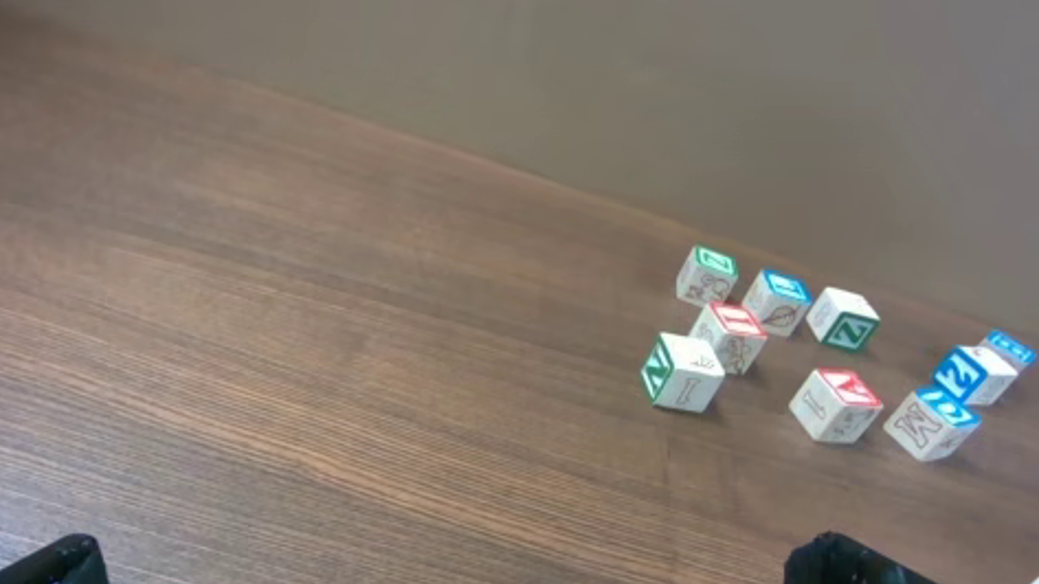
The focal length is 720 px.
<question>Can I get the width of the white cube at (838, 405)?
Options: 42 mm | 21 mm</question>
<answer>42 mm</answer>
